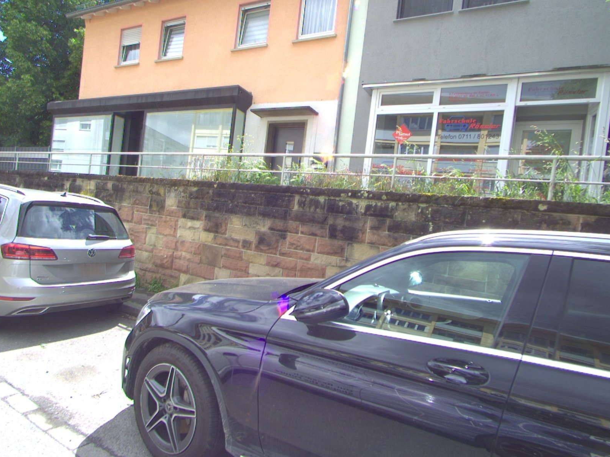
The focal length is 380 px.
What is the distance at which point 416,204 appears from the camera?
14.0 ft

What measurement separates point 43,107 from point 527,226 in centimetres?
1790

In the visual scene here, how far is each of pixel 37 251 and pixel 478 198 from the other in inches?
186

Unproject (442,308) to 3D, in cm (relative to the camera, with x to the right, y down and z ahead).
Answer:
(110, 61, 303)

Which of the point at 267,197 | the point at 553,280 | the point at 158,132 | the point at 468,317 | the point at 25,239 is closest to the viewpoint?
the point at 553,280

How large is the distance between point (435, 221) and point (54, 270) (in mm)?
4187

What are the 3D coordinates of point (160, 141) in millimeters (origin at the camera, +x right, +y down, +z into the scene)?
(-4550, -2629, 11719)

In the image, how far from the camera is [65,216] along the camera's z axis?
14.1 feet

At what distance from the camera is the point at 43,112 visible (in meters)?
16.2

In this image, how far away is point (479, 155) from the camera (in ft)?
14.4

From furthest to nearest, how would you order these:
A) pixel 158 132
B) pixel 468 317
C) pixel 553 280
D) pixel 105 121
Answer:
1. pixel 105 121
2. pixel 158 132
3. pixel 468 317
4. pixel 553 280

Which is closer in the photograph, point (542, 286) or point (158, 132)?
point (542, 286)

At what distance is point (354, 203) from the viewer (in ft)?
15.1

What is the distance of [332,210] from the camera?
4.69 meters

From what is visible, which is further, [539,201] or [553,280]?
[539,201]

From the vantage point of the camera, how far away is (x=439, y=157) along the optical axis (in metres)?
4.30

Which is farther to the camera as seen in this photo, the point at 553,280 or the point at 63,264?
the point at 63,264

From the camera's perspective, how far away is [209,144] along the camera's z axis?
10.4 m

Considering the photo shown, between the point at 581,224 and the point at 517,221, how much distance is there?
0.50 meters

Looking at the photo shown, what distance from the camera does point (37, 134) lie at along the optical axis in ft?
51.5

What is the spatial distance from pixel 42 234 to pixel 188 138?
748cm

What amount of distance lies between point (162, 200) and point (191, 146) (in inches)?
199

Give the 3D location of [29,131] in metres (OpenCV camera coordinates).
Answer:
(-11.25, -3.83, 15.04)
